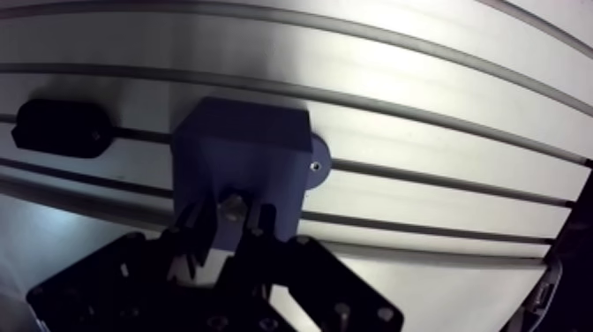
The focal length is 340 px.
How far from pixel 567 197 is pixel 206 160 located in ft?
1.136

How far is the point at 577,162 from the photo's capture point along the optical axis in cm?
25.3

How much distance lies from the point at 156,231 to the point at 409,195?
21.5 cm

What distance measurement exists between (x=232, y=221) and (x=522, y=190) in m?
0.260

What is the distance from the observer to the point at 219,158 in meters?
0.174

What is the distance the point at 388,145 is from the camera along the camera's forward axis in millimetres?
245

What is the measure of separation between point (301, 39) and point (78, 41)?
169mm

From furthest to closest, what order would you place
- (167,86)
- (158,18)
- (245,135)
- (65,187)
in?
1. (65,187)
2. (167,86)
3. (158,18)
4. (245,135)

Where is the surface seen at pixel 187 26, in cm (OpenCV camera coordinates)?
(-7.1, -10.1, 20.5)

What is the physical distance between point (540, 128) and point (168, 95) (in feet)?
1.001

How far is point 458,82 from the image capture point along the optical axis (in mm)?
220

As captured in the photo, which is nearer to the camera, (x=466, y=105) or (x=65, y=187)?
(x=466, y=105)

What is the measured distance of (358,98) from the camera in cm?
23.6

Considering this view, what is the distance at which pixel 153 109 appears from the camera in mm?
234

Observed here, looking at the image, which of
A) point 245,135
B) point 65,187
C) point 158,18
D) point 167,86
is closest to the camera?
point 245,135

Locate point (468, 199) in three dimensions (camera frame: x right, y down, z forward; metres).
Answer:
(0.154, 0.022, 0.269)

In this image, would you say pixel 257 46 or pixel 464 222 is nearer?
pixel 257 46

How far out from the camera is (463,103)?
228 mm

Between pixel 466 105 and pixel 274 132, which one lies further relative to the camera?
pixel 466 105

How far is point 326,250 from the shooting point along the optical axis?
0.124 meters

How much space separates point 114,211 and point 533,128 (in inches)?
14.84

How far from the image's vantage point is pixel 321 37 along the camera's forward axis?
209 mm

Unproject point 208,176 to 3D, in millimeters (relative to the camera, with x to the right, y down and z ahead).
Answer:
(-45, 1, 178)
